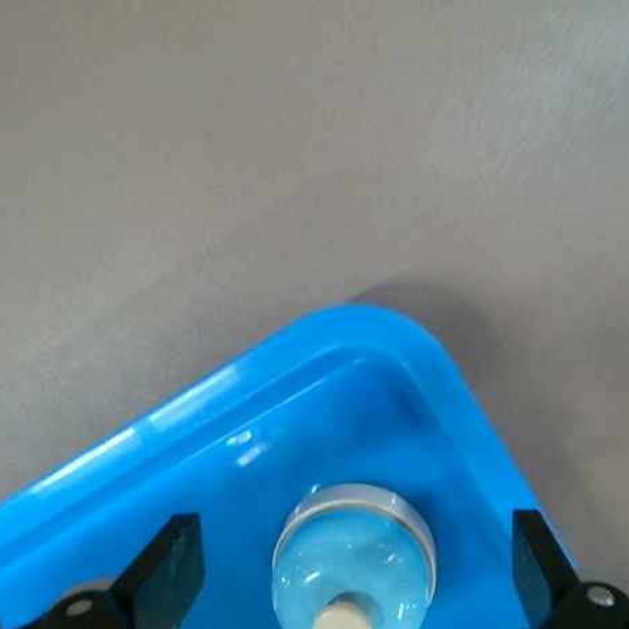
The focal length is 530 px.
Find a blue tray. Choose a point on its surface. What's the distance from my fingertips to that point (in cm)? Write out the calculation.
Where the fingertips would meet: pixel (356, 520), depth ≈ 16.4 cm
Blue tray: pixel (350, 395), depth ≈ 20.1 cm
Forward = object depth - fingertip depth = 20.1 - 16.4 = 3.7 cm
Right of the fingertips ≈ -0.5 cm
Down from the fingertips ≈ -3.4 cm
Total distance = sqrt(forward^2 + right^2 + down^2) = sqrt(3.7^2 + (-0.5)^2 + (-3.4)^2) = 5.0 cm
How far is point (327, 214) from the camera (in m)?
0.194
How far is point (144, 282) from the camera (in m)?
0.203
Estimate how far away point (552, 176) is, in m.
0.188
